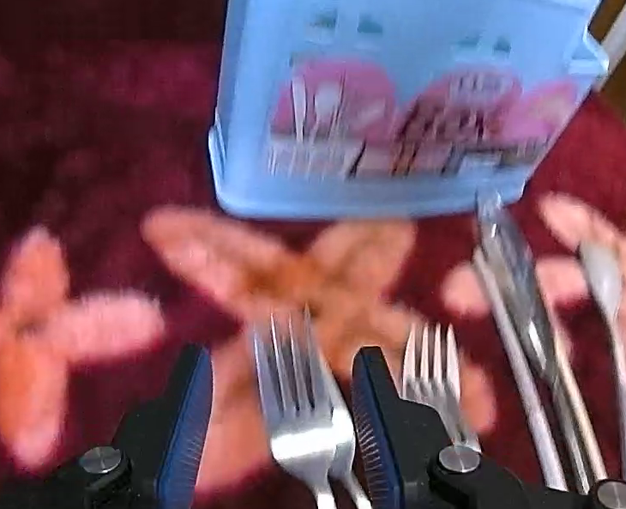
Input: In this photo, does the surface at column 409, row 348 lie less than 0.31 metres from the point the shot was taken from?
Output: Yep.
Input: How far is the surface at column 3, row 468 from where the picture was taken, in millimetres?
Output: About 154 millimetres.
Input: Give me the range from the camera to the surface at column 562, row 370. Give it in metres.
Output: About 0.233 metres.
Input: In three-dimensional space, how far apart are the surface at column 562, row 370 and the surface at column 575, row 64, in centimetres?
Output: About 14.8 centimetres.
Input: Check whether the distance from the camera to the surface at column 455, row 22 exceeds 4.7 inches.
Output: Yep.
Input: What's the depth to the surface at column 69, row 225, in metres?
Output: About 0.226 metres.
